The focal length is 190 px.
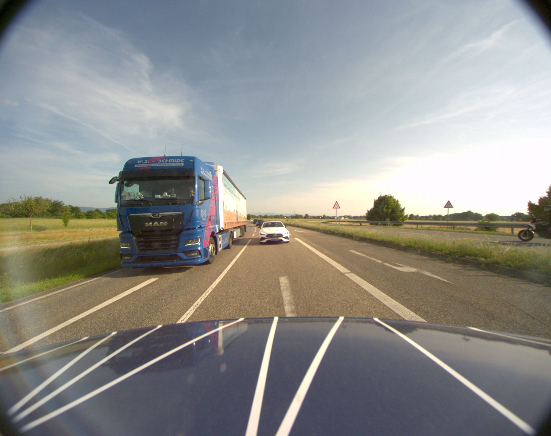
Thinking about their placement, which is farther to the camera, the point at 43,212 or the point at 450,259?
the point at 43,212

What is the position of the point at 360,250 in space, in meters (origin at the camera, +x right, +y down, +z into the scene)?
(4.24, 1.50, 9.75)

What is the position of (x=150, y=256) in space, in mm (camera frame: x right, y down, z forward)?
(-3583, 1029, 5505)

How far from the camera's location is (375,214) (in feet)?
108

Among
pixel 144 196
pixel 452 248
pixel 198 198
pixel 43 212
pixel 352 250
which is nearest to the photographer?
pixel 198 198

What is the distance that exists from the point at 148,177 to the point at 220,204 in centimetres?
314

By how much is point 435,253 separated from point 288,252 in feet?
19.1

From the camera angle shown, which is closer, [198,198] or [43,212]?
[198,198]

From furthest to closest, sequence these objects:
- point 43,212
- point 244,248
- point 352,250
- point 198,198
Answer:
point 43,212 → point 244,248 → point 352,250 → point 198,198

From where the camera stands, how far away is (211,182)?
7.71 meters

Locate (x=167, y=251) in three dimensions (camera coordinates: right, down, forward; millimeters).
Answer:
(-3167, 905, 5607)

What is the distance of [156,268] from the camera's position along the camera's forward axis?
5.28 metres

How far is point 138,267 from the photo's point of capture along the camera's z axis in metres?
5.59

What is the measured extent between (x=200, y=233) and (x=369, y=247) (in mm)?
8444

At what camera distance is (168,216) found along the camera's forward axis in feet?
18.2

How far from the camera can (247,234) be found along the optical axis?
69.6ft

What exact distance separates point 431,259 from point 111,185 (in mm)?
10516

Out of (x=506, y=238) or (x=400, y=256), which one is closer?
(x=400, y=256)

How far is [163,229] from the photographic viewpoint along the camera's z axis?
5.47 m

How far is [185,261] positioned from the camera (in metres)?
5.67

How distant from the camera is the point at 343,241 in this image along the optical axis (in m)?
13.1

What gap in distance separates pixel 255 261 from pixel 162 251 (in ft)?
11.1

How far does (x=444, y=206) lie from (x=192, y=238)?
22.7 metres
